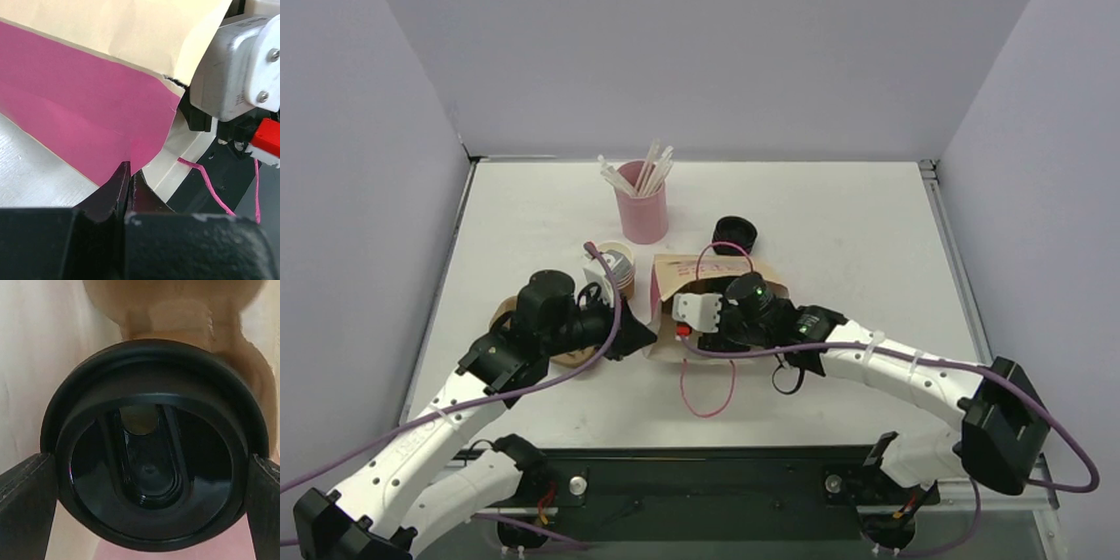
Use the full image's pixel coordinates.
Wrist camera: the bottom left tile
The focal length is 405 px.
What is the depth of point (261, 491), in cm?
10.8
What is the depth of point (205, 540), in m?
0.15
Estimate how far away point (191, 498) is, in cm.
14.4
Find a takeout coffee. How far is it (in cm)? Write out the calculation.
Location: (154, 384)
Edge pixels: (48, 407), (246, 478)
Size in pixels = sqrt((246 - 48)^2 + (478 - 407)^2) = 210 px
Real size: about 7.2 cm
Depth = focal length * real size / size in pixels = 405 * 7.2 / 210 = 13.9 cm
